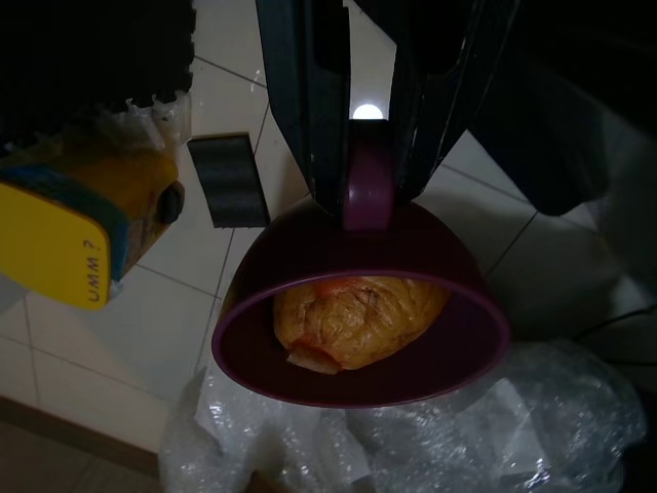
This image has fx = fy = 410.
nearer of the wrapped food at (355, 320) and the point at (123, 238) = wrapped food at (355, 320)
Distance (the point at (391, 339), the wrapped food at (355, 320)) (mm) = 15
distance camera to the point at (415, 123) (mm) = 74
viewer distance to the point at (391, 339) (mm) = 146
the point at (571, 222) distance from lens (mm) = 840
